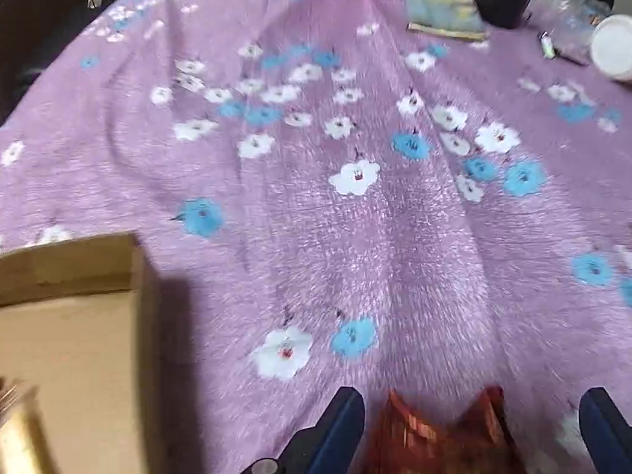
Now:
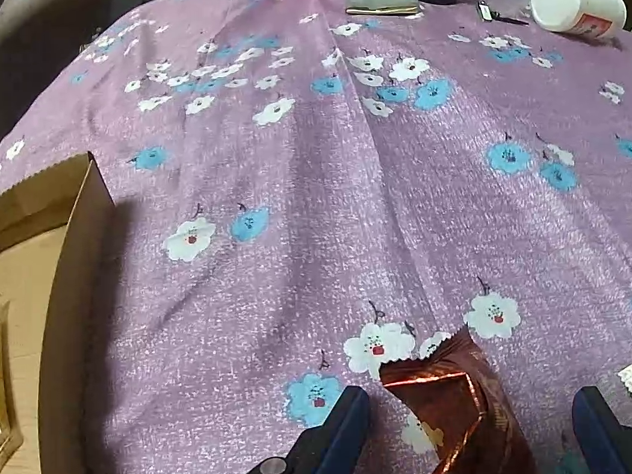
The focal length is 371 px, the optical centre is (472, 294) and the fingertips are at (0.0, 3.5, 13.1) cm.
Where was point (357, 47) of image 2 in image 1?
[436, 91]
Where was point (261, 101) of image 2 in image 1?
[335, 157]
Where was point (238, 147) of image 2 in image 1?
[318, 223]
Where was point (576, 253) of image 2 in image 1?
out of view
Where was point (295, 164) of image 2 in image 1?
[398, 267]
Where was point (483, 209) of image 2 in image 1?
[570, 326]
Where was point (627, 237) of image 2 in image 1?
out of view
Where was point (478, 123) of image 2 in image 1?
[567, 225]
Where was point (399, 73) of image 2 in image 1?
[486, 141]
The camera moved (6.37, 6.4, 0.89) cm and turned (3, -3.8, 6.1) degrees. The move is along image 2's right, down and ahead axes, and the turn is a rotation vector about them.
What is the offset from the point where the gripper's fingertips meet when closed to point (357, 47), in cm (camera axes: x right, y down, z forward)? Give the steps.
Match in image 1: (436, 91)
Lens distortion: too large to triangulate
Estimated depth ~ 22.9 cm
Right of the camera ~ -8.8 cm
Down from the camera ~ -19.0 cm
Offset = (right, down, depth) - fingertips = (-8.8, -19.0, 22.9) - (0.0, 3.5, 13.1) = (-8.8, -22.5, 9.8) cm
Between the fingers? no
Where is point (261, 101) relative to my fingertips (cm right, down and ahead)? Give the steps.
Match in image 1: (335, 157)
Lens distortion: too large to triangulate
Estimated depth ~ 18.3 cm
Right of the camera ~ -13.3 cm
Down from the camera ~ -12.2 cm
Offset = (right, down, depth) - fingertips = (-13.3, -12.2, 18.3) - (0.0, 3.5, 13.1) = (-13.3, -15.7, 5.2) cm
Between the fingers? no
